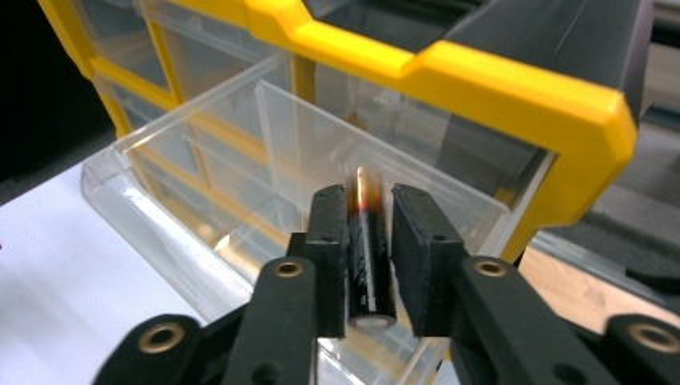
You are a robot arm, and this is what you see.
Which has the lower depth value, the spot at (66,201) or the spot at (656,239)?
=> the spot at (66,201)
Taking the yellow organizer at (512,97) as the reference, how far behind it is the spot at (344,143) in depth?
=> 3 cm
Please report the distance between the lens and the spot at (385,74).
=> 13 cm
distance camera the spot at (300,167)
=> 17 cm
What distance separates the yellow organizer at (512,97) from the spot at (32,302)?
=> 50 cm
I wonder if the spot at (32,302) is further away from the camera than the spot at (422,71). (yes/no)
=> yes
